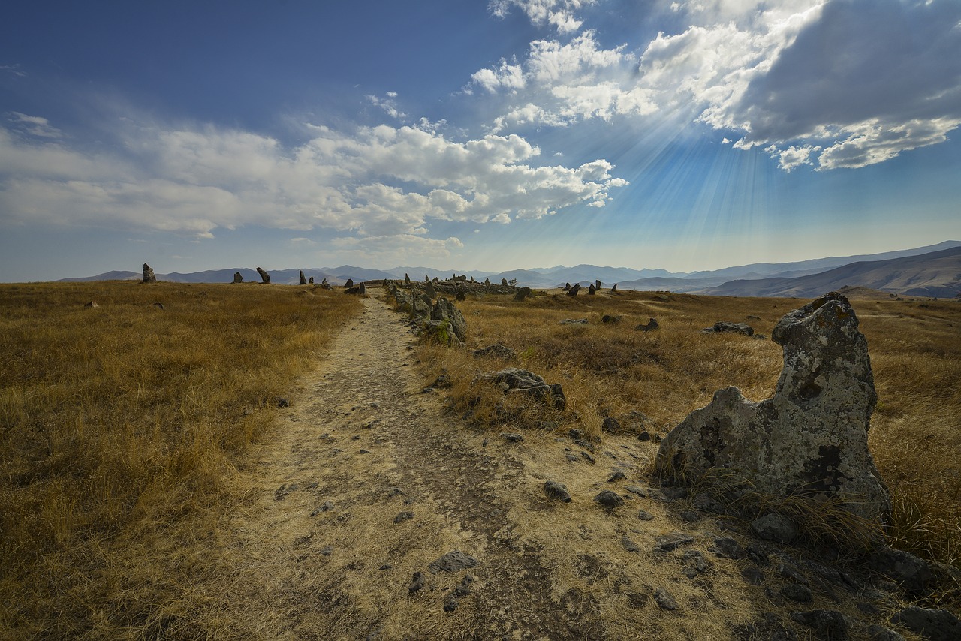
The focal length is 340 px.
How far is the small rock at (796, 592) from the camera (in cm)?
291.2
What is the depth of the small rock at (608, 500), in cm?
436.7
